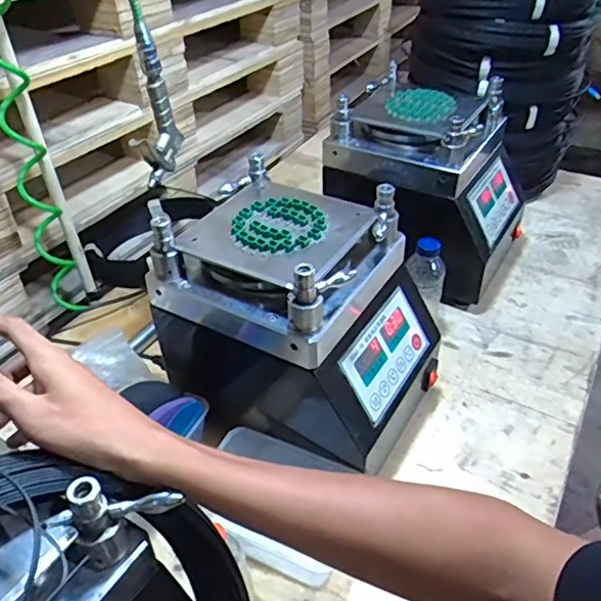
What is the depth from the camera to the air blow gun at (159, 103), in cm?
67.9
